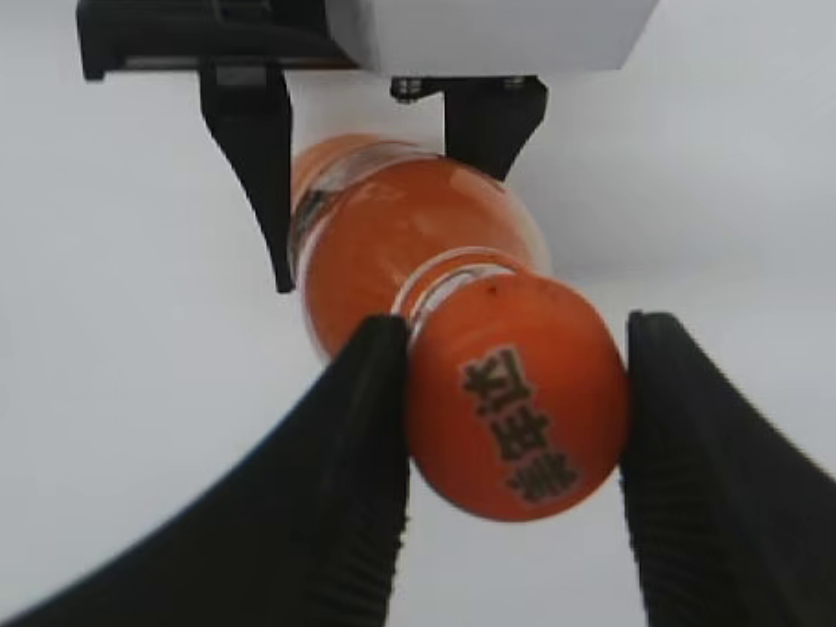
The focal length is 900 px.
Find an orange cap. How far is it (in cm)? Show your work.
Location: (519, 407)
Endpoints: (518, 274), (518, 521)
Apparent size = 521 - 274 = 247 px
Real size: about 3.1 cm
Distance = focal length * real size / apparent size = 900 * 3.1 / 247 = 11.3 cm
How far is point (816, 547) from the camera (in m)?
0.070
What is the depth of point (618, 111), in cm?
41.4
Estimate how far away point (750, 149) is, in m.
0.434
